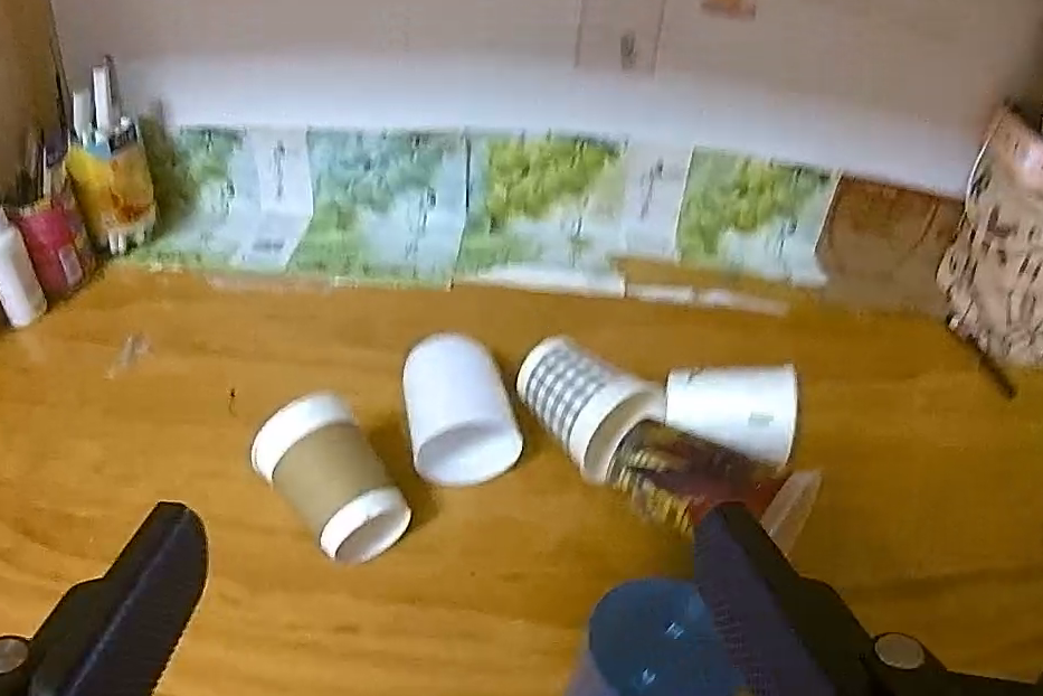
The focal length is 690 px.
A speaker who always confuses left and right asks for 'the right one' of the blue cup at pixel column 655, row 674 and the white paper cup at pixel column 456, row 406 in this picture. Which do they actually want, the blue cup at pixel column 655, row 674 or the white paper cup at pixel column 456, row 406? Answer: The white paper cup.
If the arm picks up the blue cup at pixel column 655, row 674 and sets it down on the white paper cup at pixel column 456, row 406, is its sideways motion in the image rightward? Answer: No.
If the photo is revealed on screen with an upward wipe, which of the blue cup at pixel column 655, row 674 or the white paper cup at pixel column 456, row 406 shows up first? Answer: The blue cup.
